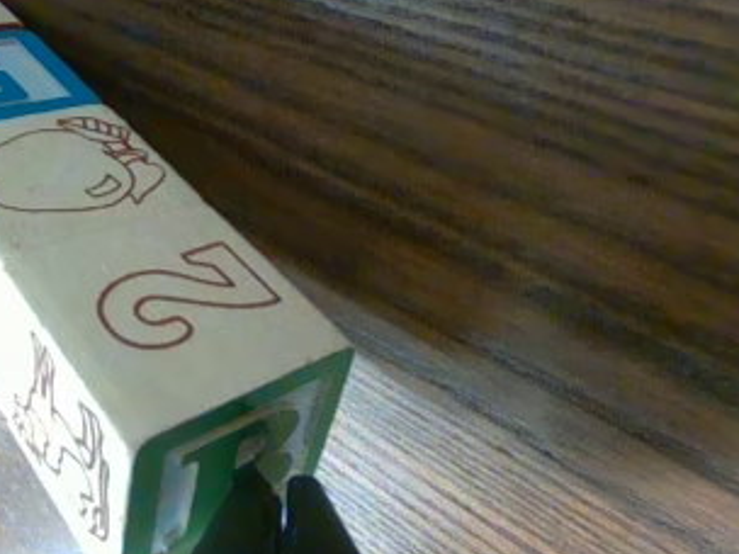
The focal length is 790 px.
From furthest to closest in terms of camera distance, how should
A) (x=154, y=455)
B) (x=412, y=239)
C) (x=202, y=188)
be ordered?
1. (x=202, y=188)
2. (x=412, y=239)
3. (x=154, y=455)

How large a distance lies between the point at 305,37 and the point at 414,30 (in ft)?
0.056

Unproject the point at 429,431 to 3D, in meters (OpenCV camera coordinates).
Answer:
(0.008, 0.021, 0.111)

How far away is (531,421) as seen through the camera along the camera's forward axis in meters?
0.100

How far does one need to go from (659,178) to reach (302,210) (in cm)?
4.9

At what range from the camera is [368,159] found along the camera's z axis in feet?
0.331

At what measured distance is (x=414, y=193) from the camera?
0.098 meters

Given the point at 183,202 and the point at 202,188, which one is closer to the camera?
the point at 183,202

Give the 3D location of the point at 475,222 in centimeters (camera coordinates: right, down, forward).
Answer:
(1.2, -0.7, 9.4)

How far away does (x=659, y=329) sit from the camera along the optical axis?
8.5cm

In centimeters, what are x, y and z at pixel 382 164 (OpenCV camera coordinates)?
(0.1, -1.4, 10.0)

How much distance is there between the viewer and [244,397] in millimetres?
81

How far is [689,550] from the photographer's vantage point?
92 mm

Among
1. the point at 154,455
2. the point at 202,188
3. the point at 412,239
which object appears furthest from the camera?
the point at 202,188

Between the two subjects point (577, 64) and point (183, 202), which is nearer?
point (577, 64)

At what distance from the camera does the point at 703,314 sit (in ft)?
0.268

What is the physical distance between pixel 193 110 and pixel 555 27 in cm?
6.0

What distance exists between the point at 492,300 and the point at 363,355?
0.025m

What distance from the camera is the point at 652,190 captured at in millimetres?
80

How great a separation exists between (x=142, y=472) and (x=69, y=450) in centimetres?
1.4

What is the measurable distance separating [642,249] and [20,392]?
7.2 cm

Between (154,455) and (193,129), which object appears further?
(193,129)

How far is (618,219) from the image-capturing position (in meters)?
0.083
